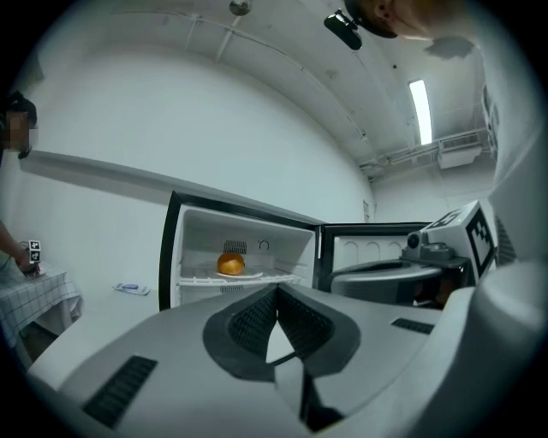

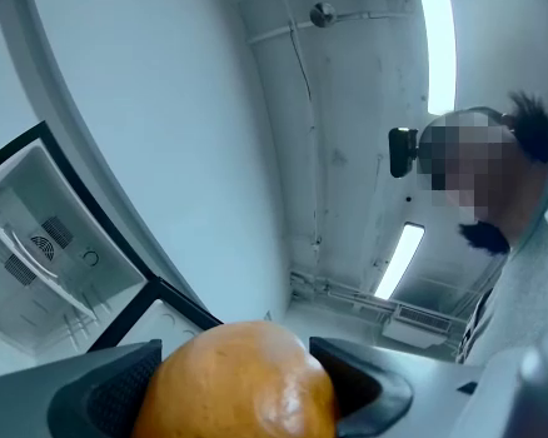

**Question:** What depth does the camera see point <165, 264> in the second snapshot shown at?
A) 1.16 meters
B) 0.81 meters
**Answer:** A

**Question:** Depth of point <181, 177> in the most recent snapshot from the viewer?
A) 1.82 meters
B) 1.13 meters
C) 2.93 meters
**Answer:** B

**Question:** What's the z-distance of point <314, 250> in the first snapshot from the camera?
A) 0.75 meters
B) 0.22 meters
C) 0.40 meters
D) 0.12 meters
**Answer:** C

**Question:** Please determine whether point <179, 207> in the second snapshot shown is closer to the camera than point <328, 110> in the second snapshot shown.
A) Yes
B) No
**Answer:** A

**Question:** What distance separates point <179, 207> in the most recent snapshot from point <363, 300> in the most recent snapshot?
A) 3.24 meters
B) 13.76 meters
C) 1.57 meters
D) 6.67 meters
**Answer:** A

